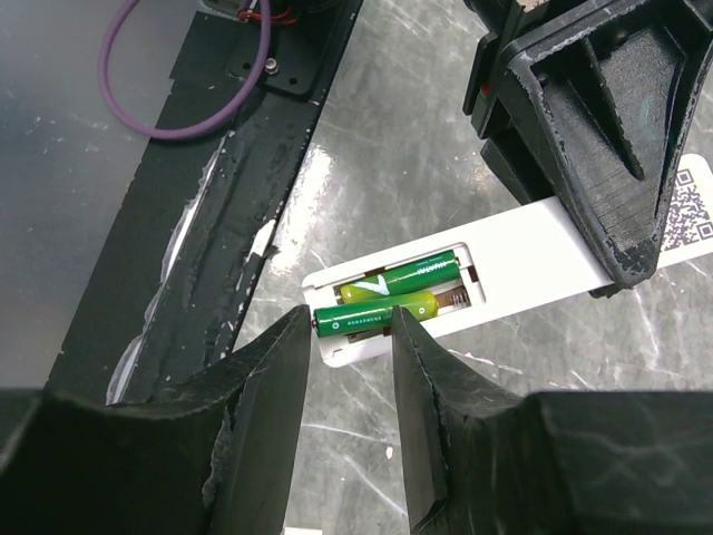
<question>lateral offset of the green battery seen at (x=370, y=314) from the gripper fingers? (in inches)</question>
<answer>0.3in to the right</answer>
